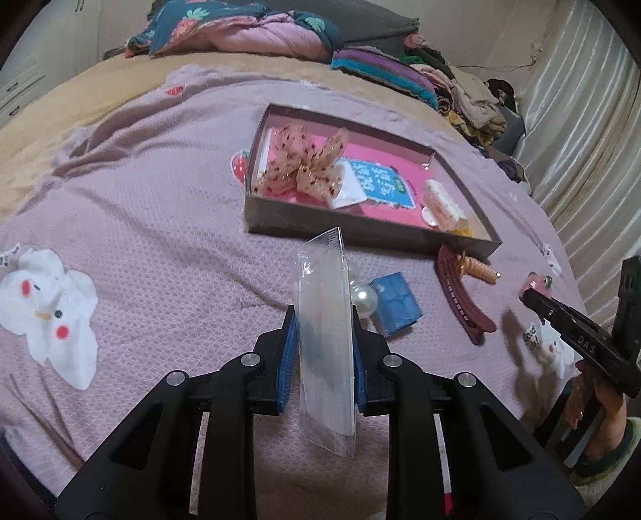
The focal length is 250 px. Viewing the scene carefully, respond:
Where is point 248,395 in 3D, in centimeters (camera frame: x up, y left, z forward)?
(-4.2, 2.1, 6.2)

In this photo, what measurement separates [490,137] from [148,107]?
207.7 cm

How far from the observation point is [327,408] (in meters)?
0.09

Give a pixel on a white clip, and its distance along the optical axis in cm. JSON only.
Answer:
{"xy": [443, 204], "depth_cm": 26.1}

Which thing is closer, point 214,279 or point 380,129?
point 214,279

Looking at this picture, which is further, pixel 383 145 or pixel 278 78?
pixel 278 78

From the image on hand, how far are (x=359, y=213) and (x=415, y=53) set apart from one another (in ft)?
6.27

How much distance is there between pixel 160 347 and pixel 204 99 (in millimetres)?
397

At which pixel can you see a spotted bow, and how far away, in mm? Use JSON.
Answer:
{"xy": [309, 168], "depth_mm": 221}

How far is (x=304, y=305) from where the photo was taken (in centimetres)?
10.8

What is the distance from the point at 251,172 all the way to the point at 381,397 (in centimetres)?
19.7

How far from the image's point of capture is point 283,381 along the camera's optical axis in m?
0.07

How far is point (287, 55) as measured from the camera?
931 mm

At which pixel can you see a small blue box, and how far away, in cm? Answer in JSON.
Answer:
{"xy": [397, 306], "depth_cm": 17.1}

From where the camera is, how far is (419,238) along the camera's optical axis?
22.0 centimetres

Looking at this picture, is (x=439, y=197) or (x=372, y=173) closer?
(x=439, y=197)

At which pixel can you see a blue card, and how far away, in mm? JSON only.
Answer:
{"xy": [381, 182], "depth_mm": 303}

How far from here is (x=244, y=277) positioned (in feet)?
0.55

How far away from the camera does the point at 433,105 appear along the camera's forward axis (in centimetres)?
104.6

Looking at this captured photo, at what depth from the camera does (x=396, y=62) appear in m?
0.93

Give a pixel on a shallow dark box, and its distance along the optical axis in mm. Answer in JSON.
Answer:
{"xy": [361, 232], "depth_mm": 206}

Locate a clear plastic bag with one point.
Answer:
(327, 320)

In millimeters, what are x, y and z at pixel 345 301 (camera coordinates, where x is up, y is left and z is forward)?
(-19, -10, 101)
